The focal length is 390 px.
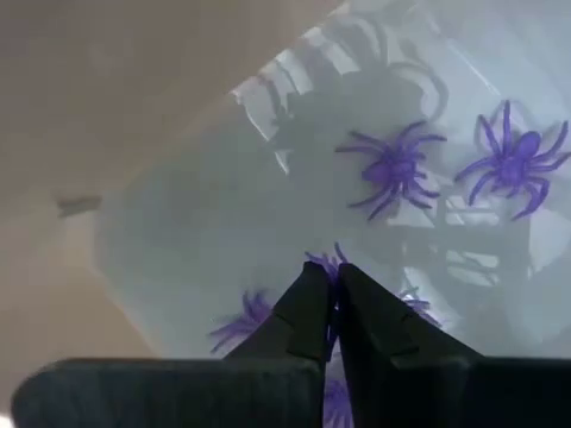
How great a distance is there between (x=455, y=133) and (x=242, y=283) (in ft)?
0.285

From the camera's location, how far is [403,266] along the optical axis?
5.07 inches

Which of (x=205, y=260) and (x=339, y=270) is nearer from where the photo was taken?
(x=339, y=270)

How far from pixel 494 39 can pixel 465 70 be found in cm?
1.2

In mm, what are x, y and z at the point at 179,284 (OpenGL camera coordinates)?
(-38, -25, -139)

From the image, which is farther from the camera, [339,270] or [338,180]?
[338,180]

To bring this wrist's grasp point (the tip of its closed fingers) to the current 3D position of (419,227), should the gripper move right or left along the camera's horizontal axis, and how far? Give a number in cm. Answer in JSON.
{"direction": "right", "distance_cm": 3.1}

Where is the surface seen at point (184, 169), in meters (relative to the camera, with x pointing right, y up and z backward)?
(-0.034, 0.015, -0.132)

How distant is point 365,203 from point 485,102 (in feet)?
0.160

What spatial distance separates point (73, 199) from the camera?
0.138m

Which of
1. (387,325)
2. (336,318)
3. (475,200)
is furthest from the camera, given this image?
(475,200)

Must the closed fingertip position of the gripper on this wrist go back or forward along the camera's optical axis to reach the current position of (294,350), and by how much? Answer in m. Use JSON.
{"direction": "back", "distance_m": 0.049}

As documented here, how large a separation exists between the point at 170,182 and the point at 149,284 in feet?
0.126

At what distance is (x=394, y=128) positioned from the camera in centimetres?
12.3

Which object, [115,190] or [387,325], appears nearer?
[387,325]

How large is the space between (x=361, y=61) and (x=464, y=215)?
2.36 inches

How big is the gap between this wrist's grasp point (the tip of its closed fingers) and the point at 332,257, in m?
0.023

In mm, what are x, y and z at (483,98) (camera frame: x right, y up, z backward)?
(62, 36, -118)

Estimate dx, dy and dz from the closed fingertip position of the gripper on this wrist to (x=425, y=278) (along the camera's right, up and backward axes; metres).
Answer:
(0.033, -0.002, -0.019)

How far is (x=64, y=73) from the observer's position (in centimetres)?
13.2

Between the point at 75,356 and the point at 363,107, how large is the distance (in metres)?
0.140

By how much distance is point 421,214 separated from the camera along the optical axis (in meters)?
0.126

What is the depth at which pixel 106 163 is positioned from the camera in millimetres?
135

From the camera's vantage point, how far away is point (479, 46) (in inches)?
4.56

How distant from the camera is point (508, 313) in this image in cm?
12.5

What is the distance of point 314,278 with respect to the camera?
0.092 m

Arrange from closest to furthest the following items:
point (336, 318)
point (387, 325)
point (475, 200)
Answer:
point (387, 325) < point (336, 318) < point (475, 200)
